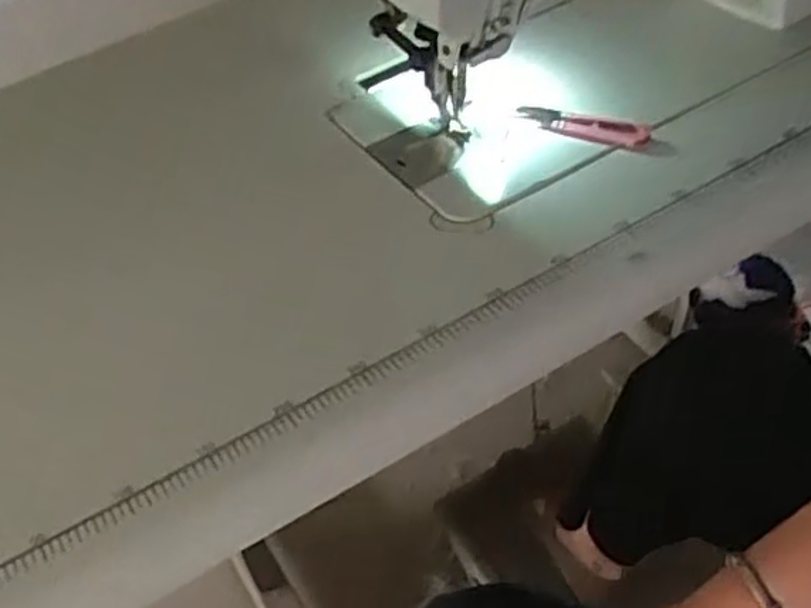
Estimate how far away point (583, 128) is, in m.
0.598
